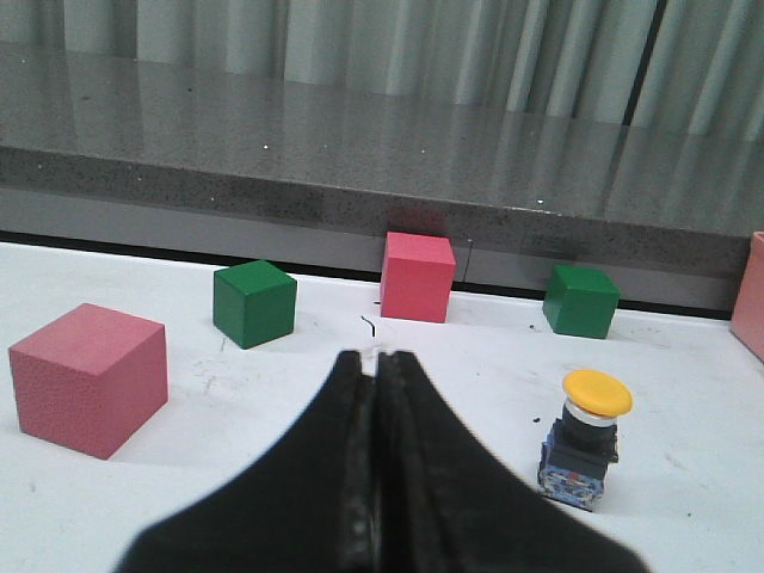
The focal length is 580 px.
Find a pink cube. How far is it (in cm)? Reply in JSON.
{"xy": [91, 370], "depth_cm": 31.5}
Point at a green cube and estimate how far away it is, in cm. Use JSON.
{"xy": [253, 293], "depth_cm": 43.9}
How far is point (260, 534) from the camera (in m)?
0.058
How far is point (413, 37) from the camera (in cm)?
110.6
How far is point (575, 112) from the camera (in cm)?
118.9
